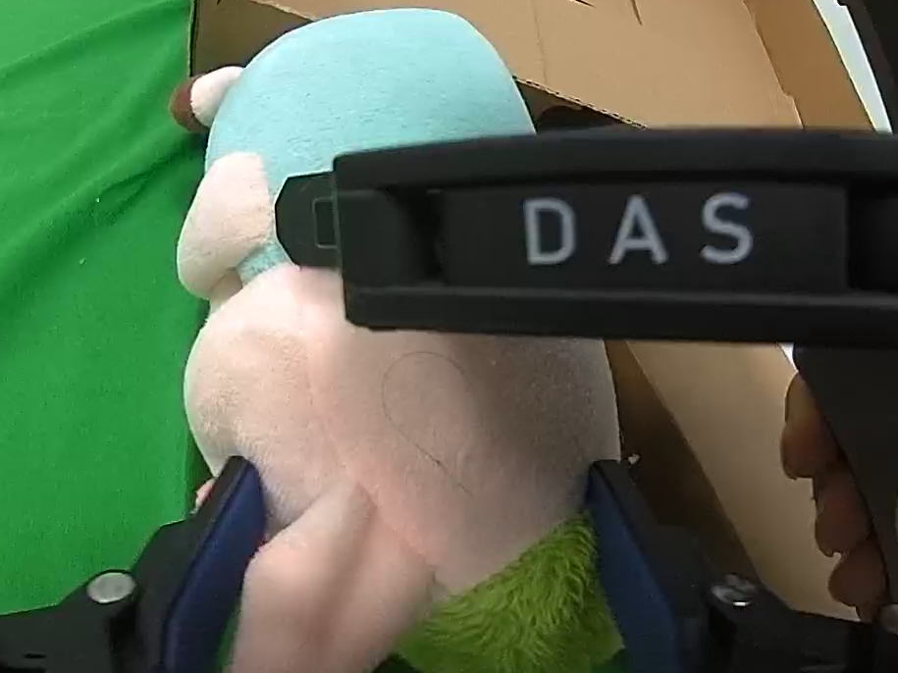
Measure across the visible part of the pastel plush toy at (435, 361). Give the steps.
Real size ≈ 8.3 cm
Endpoints: (186, 386), (601, 346)
Size in the image = √((601 − 186)² + (386 − 346)²) = 417 px
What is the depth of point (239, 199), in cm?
11.6
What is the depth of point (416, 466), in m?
0.102
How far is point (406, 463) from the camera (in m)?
0.102
